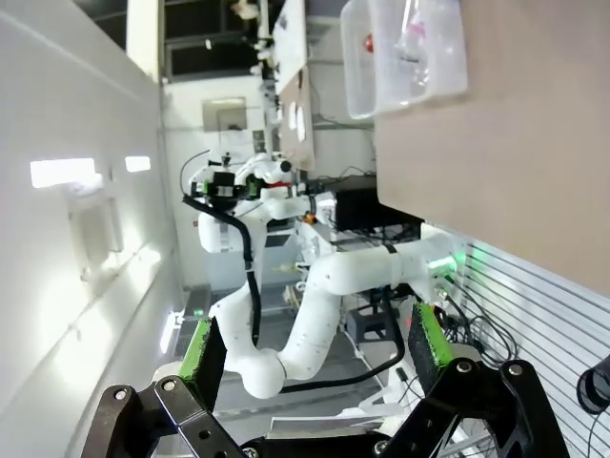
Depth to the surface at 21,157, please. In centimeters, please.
It's 152.8 cm away.
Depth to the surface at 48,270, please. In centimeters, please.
It's 174.7 cm away.
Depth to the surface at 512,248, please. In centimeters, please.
It's 52.4 cm away.
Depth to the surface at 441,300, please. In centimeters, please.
It's 95.9 cm away.
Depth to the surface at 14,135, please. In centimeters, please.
It's 144.9 cm away.
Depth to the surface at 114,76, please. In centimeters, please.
It's 292.7 cm away.
